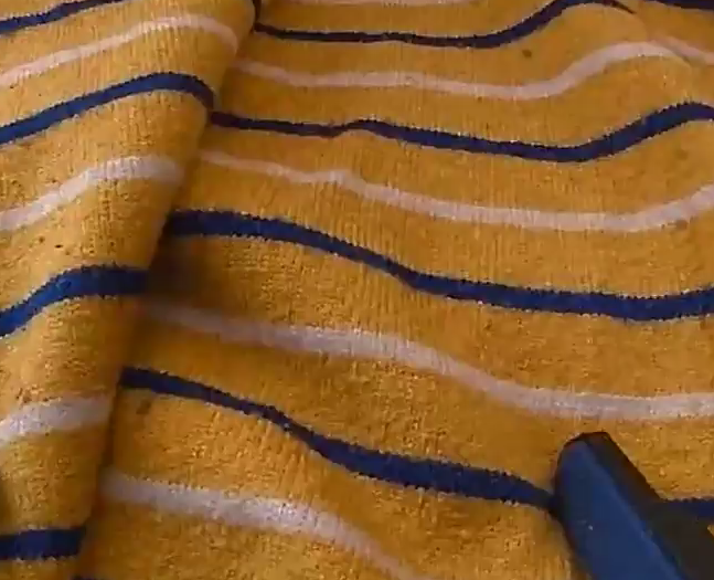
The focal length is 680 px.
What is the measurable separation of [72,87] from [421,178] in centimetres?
7.8

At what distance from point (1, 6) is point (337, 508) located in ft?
0.494

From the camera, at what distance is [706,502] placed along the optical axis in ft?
0.342

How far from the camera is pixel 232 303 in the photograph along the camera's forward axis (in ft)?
0.394

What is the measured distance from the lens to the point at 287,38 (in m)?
0.175

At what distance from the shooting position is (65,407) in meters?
0.101

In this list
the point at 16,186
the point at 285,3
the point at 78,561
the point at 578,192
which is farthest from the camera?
the point at 285,3

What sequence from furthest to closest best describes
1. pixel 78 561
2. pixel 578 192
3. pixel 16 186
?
pixel 578 192 > pixel 16 186 > pixel 78 561

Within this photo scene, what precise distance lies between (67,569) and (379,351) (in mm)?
62

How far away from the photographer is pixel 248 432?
107 mm

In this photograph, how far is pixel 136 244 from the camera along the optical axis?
11.5cm

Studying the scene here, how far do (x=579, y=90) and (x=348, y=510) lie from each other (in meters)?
0.111

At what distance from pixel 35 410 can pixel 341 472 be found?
0.165 ft

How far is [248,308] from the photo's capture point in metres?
0.119

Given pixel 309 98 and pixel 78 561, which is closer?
pixel 78 561

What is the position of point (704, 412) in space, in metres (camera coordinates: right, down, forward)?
(0.065, 0.023, 0.113)

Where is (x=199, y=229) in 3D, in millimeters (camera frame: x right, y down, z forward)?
(-30, -11, 125)

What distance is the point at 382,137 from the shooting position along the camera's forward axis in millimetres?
151

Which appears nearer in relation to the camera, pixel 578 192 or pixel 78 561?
pixel 78 561

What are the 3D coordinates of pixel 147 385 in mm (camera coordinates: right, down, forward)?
(-36, 17, 113)

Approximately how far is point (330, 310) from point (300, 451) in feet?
0.083

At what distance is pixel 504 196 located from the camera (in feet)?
0.467

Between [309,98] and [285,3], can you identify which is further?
[285,3]
